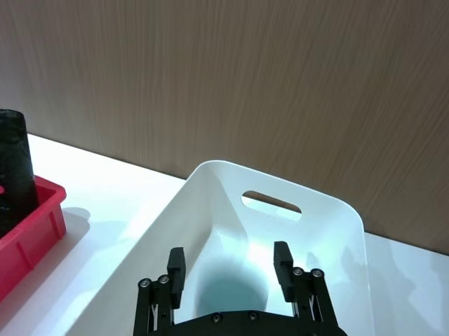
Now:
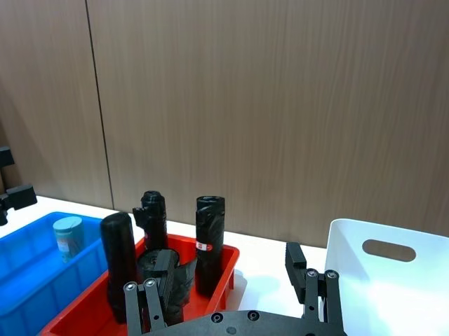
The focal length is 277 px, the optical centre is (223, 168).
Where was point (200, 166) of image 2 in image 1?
[50, 58]
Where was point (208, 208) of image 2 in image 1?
out of view
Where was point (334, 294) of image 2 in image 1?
on the gripper
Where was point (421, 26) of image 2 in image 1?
out of view
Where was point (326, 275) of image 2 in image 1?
on the gripper
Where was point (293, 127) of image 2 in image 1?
[174, 10]
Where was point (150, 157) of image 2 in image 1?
out of view
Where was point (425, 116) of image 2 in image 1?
[366, 17]
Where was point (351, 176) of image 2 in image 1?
[252, 100]
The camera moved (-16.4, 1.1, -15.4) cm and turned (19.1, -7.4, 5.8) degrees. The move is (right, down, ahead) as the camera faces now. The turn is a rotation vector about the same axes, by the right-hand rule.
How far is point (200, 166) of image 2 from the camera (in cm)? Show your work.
Same point in image 1: (50, 58)
Lens distortion: small
Without the rotation = (50, 58) rotated by (-19.1, 7.4, -5.8) degrees = (100, 173)
Disparity in x = 100 - 200 = -100 px
Pixels from centre = 100 - 223 = -123 px
Depth = (focal length · move right - pixels from centre · move ahead) / disparity = (277 · (-16.4) - (-123) · (-15.4)) / (-100) = (-4542.8 - 1894.2) / (-100) = -6437 / (-100) = 64.4 cm
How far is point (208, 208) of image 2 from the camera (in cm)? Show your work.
Same point in image 1: out of view, so can't triangulate
Depth ≈ 41.8 cm
